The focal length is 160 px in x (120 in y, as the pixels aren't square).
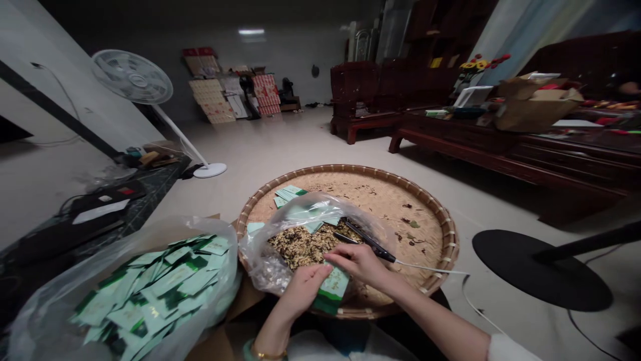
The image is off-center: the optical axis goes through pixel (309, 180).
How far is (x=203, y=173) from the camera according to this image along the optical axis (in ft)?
5.912

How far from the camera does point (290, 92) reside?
4.774m

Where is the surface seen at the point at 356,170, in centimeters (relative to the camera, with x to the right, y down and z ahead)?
(23.1, -6.2, 76.5)

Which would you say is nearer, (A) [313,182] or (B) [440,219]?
(B) [440,219]

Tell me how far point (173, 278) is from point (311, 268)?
0.401 meters

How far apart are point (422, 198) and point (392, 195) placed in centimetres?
9.9

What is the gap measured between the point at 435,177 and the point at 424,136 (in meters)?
0.525

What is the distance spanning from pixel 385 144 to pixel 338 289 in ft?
7.223

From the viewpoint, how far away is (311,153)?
1945 millimetres

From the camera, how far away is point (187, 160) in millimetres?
2110

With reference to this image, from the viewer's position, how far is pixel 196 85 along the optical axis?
11.654ft

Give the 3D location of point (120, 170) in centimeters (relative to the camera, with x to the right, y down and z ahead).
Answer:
(-207.9, -14.8, 171.1)

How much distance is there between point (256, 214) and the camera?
64.2 cm

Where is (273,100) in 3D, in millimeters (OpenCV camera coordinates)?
(-1019, -3009, 4469)

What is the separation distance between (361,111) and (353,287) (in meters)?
2.196

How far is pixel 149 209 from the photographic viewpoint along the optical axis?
53.37 inches

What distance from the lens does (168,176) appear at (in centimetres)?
172.1

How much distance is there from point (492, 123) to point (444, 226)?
1.178m

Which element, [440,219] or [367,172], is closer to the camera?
[440,219]

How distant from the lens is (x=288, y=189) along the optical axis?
2.465 ft
